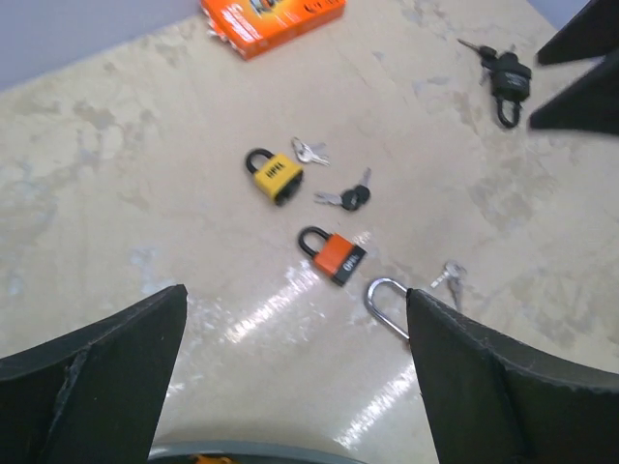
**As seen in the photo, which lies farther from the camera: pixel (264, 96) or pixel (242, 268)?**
pixel (264, 96)

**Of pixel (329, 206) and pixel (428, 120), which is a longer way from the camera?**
pixel (428, 120)

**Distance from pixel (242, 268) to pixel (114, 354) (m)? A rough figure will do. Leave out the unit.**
0.30

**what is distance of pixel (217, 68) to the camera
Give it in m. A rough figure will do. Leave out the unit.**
0.47

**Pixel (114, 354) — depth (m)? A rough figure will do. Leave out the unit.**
0.09

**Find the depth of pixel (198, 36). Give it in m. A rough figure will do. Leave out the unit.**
0.49

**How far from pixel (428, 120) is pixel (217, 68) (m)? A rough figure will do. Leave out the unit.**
0.29

